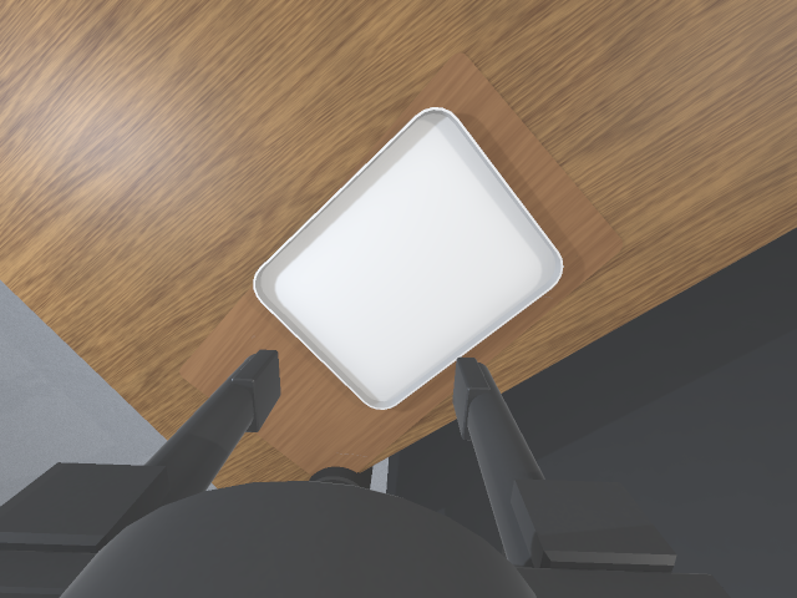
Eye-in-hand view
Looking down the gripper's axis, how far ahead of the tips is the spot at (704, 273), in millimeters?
Around 259 mm.
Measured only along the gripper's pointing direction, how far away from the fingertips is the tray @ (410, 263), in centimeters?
Around 26.1 cm.
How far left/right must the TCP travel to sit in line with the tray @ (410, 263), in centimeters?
Right by 2.4 cm.
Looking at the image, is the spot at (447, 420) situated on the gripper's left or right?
Right.
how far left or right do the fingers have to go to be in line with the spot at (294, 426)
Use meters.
Left by 0.129 m.
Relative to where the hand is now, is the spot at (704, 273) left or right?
Right.
